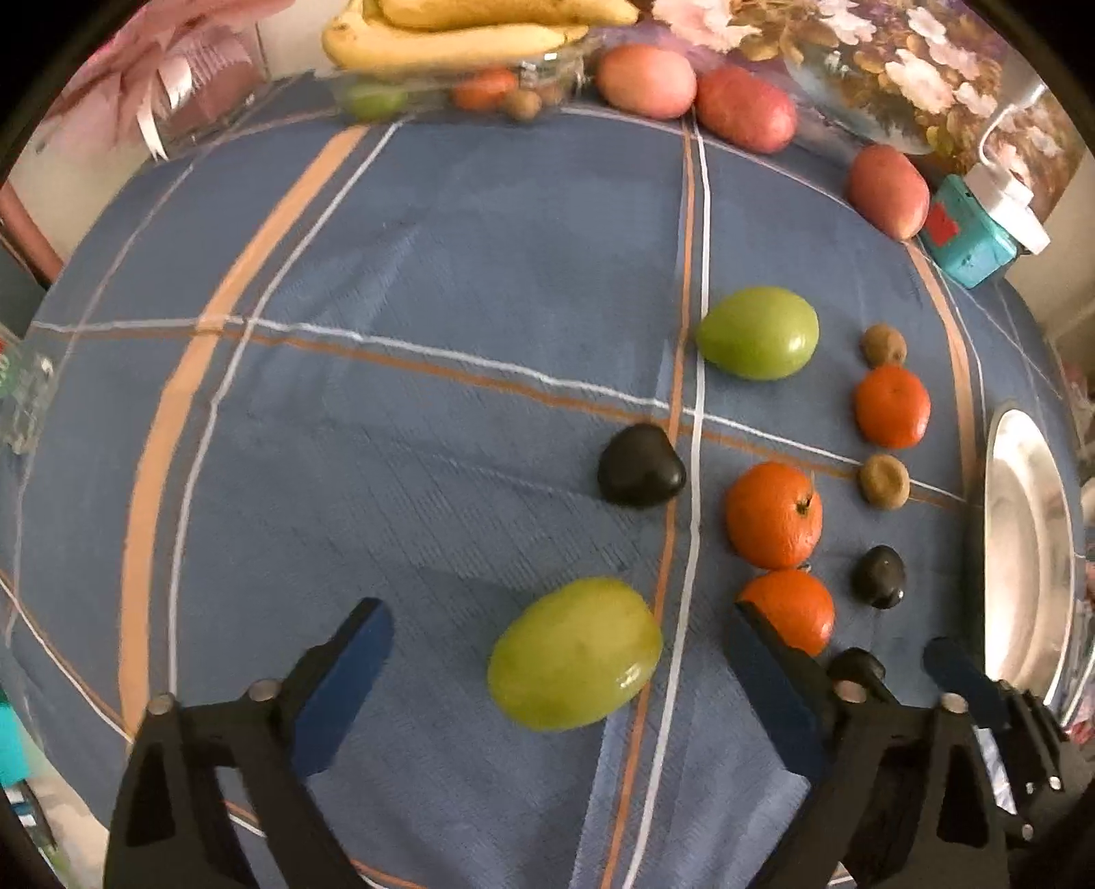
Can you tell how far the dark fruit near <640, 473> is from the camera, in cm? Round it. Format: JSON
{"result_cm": 12}
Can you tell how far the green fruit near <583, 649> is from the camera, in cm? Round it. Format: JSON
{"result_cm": 10}
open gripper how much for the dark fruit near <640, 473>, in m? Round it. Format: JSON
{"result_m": 0.03}
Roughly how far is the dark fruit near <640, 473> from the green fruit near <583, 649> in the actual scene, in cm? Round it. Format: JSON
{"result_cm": 6}
